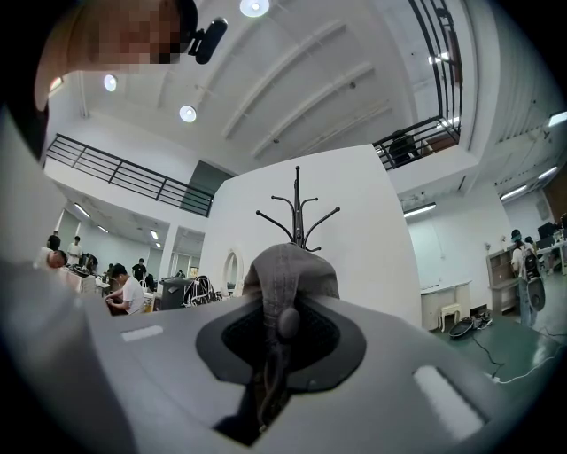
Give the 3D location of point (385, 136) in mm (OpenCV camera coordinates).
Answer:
(4072, -3616, 4036)

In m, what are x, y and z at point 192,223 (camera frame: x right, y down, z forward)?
(-2.687, -0.050, 3.453)

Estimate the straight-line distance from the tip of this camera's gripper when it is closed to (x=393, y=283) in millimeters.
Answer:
655

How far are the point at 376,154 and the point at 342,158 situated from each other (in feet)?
0.872

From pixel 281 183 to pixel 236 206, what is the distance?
114.0 centimetres

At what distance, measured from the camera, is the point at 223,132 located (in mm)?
4670

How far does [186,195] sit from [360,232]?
477.3cm

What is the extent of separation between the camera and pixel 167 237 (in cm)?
286.6

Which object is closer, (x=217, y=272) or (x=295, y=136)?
(x=217, y=272)

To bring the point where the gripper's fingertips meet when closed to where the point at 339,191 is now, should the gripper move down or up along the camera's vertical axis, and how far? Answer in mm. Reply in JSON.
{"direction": "up", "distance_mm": 287}

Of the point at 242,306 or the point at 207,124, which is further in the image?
the point at 207,124

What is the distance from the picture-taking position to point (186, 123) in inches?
152.03

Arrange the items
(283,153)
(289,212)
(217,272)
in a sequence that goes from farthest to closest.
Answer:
(283,153) → (217,272) → (289,212)

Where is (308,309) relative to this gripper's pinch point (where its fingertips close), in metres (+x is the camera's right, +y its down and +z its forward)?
(0.023, 0.003, -0.026)

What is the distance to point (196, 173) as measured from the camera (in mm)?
4196

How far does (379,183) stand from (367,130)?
18.558 ft

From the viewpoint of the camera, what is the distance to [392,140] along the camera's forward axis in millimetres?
2079

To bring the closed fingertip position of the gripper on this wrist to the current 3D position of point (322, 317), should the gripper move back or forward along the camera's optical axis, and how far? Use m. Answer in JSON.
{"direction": "back", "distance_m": 0.037}

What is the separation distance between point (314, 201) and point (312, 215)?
108 millimetres

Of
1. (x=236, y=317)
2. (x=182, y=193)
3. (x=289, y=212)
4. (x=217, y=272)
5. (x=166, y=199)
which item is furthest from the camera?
(x=182, y=193)

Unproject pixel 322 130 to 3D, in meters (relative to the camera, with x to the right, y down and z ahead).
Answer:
(1.524, -3.806, 4.608)

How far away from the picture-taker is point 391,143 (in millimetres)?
2058

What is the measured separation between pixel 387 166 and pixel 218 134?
6161 millimetres

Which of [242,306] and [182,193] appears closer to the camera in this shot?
[242,306]

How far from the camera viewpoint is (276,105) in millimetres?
3863

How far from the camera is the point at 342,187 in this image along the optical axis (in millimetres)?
850

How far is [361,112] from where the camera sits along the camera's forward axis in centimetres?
354.0
